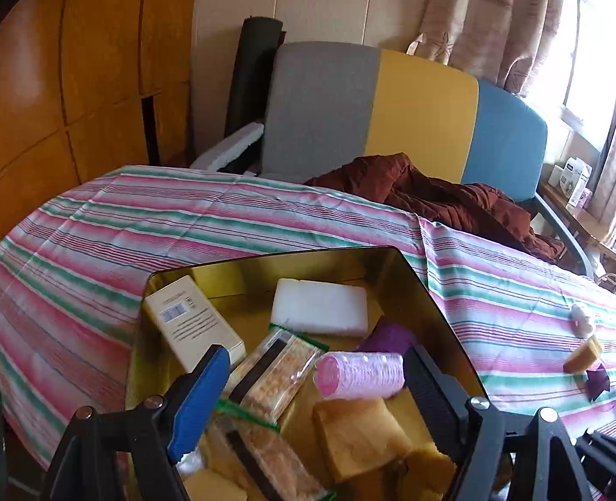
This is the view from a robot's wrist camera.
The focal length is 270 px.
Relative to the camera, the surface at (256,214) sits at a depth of 42.3 centimetres.
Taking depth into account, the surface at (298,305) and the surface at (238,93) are 100.5 centimetres apart.
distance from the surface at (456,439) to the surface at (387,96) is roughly 98.4 centimetres
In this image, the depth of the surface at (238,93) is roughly 93.3 centimetres.
